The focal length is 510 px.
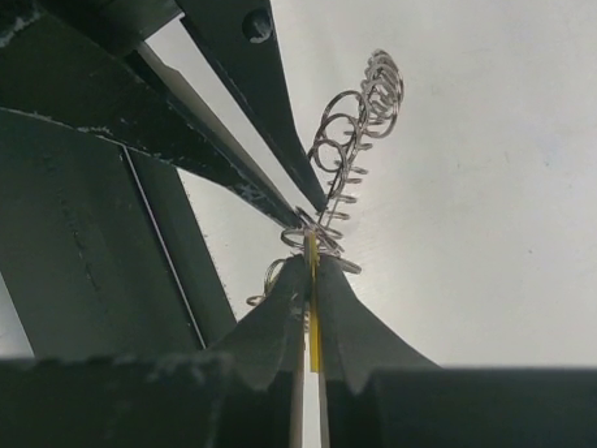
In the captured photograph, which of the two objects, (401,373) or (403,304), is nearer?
(401,373)

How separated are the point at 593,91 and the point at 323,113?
0.239m

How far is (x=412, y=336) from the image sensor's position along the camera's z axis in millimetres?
443

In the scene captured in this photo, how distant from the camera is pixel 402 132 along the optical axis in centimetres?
42.9

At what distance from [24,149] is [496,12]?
41.3 cm

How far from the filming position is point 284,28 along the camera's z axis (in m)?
0.421

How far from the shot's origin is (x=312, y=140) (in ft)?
1.405

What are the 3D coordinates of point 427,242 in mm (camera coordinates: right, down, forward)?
(112, 16, 436)

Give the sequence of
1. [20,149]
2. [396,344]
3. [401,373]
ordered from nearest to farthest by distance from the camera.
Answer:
[401,373], [396,344], [20,149]

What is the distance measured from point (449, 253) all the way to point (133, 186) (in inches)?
10.81

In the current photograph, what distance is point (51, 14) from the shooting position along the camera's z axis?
82mm

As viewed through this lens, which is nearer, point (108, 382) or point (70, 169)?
point (108, 382)

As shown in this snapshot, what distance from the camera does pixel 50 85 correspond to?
95mm

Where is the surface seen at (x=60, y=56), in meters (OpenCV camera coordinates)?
(-0.043, -0.030, 0.091)

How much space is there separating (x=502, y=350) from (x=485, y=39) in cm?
27.2

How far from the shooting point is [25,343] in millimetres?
432

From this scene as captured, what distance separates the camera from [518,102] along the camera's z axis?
0.429 m
